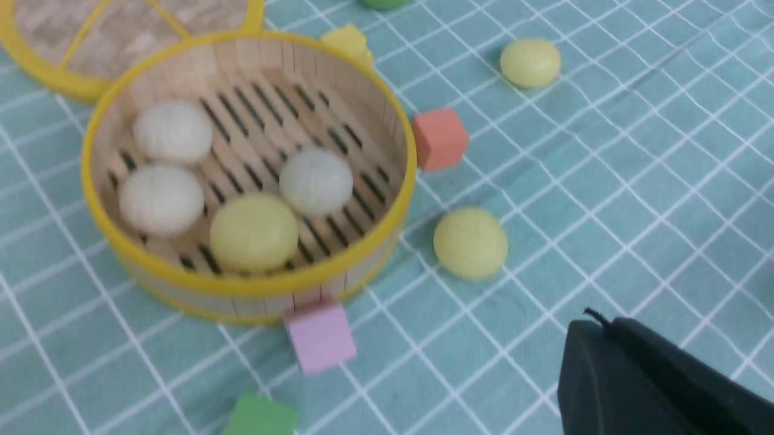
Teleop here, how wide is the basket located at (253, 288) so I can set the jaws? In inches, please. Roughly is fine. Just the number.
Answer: 8
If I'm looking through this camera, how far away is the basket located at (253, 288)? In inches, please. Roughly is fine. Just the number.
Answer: 13
